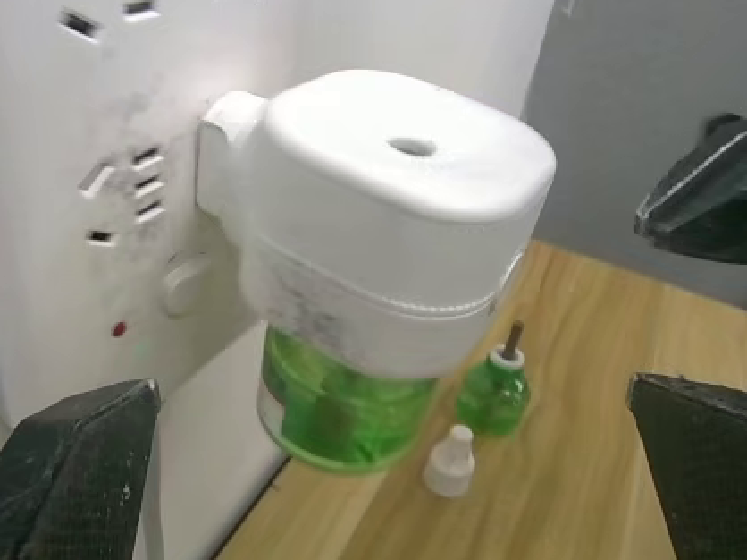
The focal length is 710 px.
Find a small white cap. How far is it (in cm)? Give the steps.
Location: (449, 473)
Opposite edges: (440, 495), (464, 425)
Apparent size = sqrt((464 - 440)**2 + (495 - 425)**2) = 74 px
Real size ~ 4.4 cm
Distance = focal length * real size / apparent size = 710 * 4.4 / 74 = 42.2 cm
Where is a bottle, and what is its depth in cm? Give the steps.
Location: (495, 389)
Opposite edges: (472, 368), (529, 389)
Apparent size = sqrt((529 - 472)**2 + (389 - 368)**2) = 61 px
Real size ~ 3.9 cm
Distance = focal length * real size / apparent size = 710 * 3.9 / 61 = 45.4 cm
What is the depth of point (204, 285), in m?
0.199
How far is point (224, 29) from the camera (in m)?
0.161
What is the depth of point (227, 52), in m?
0.166
